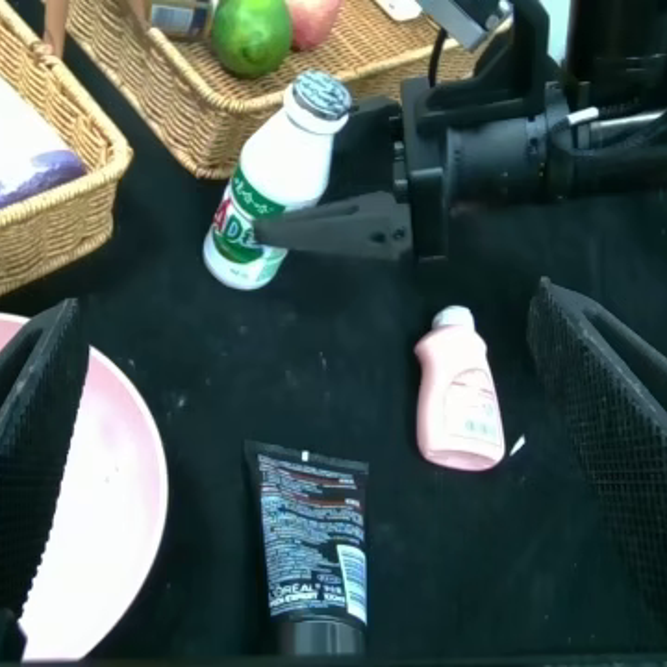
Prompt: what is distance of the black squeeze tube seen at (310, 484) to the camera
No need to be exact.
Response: 33 centimeters

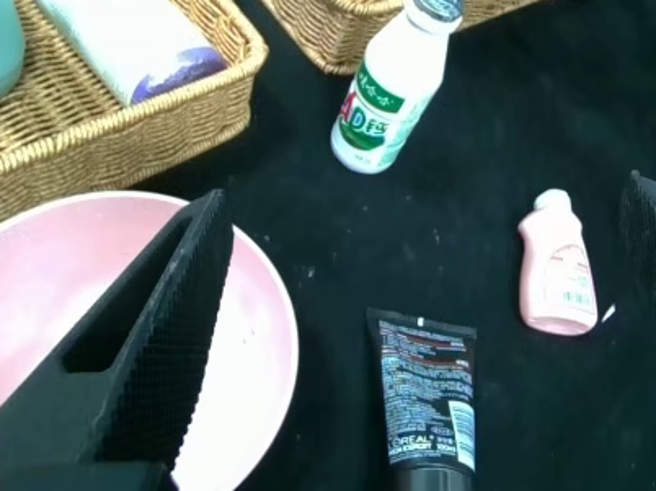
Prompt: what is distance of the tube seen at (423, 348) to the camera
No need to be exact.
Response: 32 centimeters

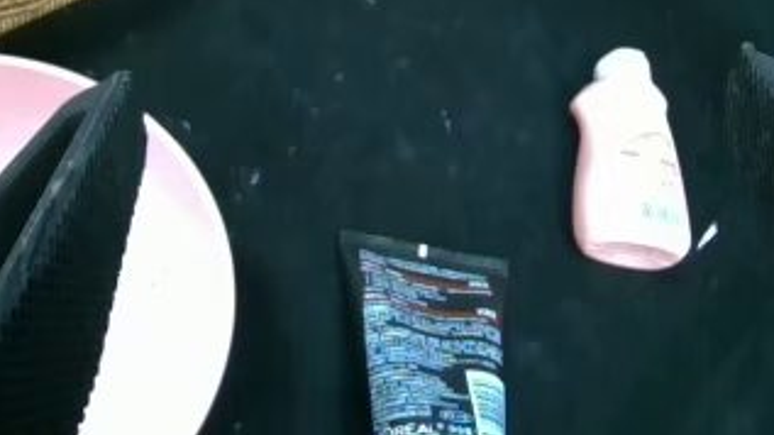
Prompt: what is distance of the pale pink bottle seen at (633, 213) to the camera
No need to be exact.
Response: 35 centimeters

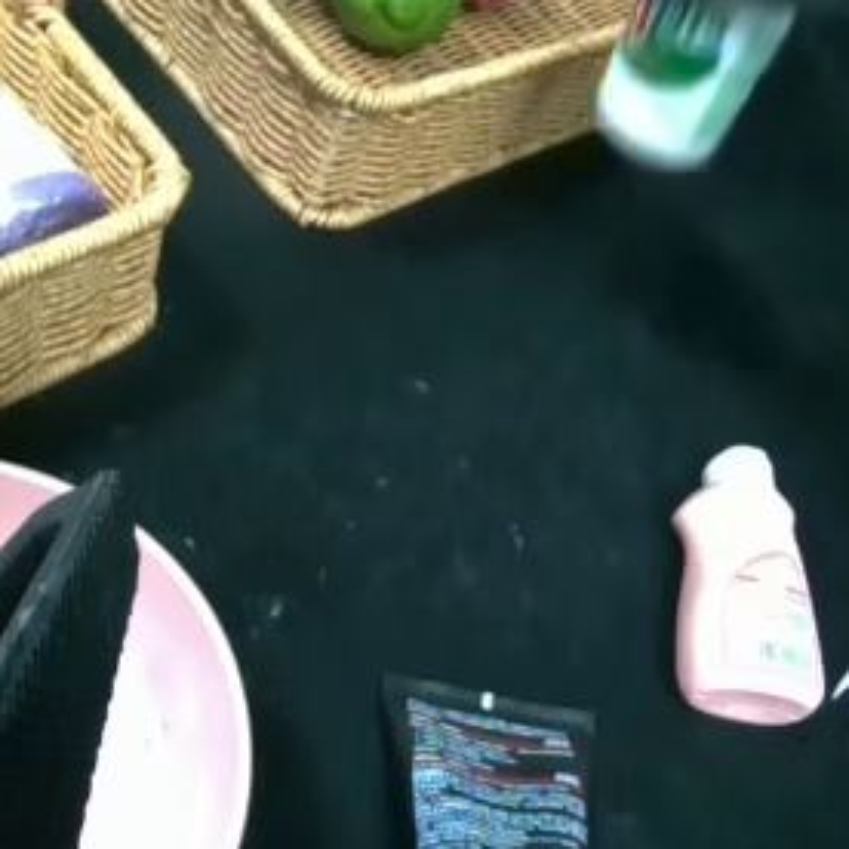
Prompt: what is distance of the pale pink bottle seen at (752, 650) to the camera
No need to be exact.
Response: 35 centimeters

